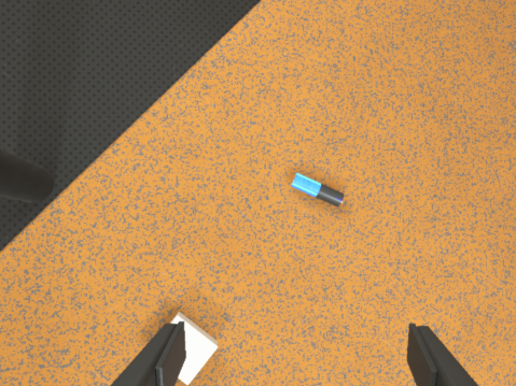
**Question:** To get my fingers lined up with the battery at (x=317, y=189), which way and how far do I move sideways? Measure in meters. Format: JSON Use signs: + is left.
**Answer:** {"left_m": -0.017}

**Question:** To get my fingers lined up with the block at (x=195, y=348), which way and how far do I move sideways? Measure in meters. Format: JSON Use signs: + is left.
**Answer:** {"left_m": 0.086}

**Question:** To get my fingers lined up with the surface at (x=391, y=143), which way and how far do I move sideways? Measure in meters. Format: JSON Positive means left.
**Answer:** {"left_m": -0.093}

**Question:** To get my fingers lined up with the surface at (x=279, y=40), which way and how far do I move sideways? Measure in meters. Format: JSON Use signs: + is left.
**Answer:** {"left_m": 0.019}

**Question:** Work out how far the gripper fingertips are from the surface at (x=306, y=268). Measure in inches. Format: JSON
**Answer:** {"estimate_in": 11.3}

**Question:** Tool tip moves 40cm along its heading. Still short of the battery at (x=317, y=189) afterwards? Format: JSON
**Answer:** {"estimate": false}

